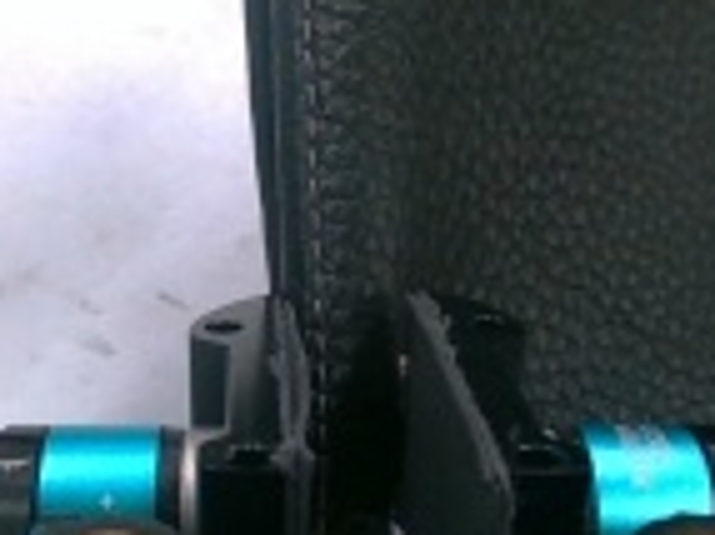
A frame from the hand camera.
Q1. how much deeper in the frame is pixel (167, 12) than pixel (617, 392)
Round it.
A1. approximately 3 inches

Q2. Could you estimate how far pixel (422, 7) is from the camera? Round it.
A2. approximately 4 inches

Q3. So how far away from us is pixel (307, 147) in this picture? Round it.
A3. approximately 4 inches

Q4. Report the depth value at pixel (562, 147). Round it.
A4. approximately 5 inches

